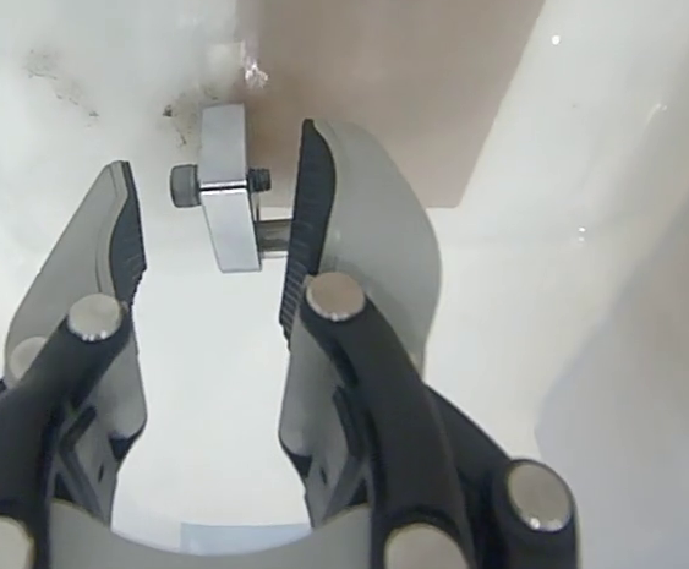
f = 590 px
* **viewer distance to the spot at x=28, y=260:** 0.17m.
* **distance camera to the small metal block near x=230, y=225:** 0.12m.
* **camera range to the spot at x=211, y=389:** 0.25m.
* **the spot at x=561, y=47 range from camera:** 0.13m.
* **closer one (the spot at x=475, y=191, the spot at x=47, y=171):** The spot at x=47, y=171.
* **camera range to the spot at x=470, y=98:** 0.14m.
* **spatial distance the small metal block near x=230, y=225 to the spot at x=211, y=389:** 0.15m.
